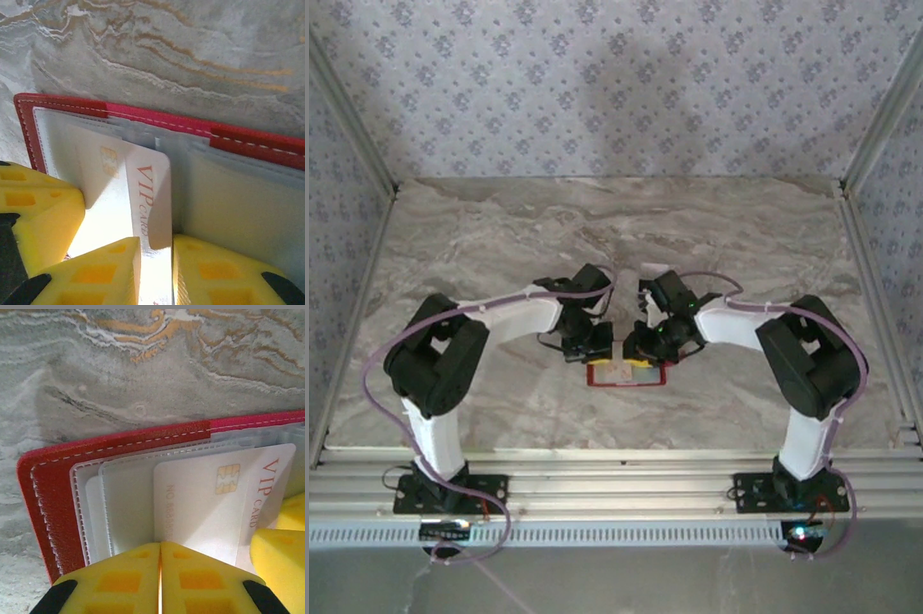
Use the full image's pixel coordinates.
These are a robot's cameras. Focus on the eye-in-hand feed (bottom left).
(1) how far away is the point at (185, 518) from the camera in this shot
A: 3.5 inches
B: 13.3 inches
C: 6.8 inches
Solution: A
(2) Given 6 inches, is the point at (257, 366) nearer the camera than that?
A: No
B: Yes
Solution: B
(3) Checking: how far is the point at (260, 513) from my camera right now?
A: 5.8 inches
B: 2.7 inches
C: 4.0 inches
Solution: C
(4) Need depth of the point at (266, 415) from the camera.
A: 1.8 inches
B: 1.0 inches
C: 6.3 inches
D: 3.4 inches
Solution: D
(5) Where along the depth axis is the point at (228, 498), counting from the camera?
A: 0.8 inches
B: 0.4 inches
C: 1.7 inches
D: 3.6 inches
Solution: D
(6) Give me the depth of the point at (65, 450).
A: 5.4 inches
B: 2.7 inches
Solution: B
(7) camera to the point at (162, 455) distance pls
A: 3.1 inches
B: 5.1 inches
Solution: A
